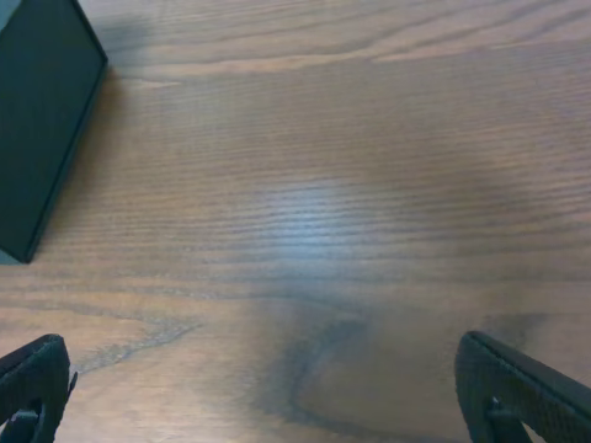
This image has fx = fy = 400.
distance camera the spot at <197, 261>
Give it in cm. 21.2 centimeters.
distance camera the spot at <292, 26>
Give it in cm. 31.0 centimeters.
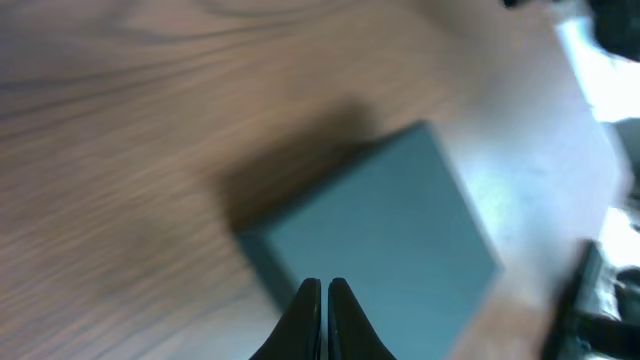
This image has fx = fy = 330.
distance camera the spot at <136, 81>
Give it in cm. 26.6 centimeters.
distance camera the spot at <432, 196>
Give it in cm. 30.2 centimeters.
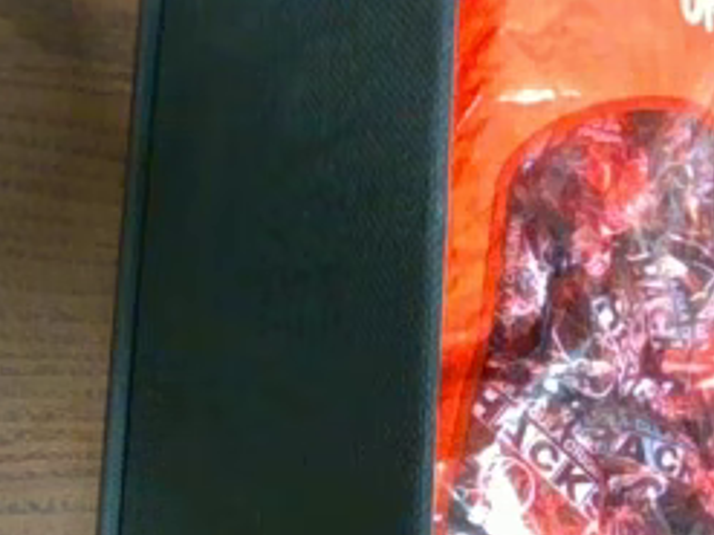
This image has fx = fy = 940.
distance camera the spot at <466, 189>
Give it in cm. 12.1 centimeters.
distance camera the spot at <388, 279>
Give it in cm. 10.9 centimeters.
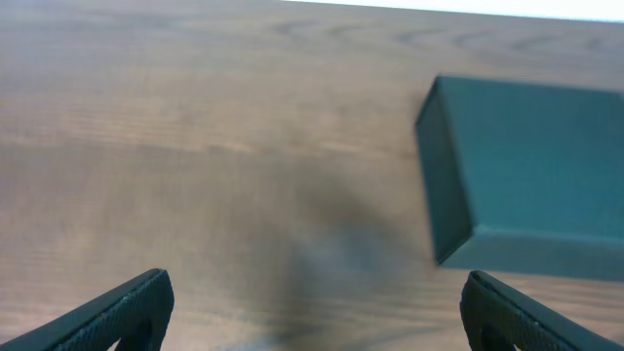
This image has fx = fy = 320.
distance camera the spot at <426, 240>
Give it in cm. 30.9 centimeters.
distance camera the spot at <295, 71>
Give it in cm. 44.1 centimeters.
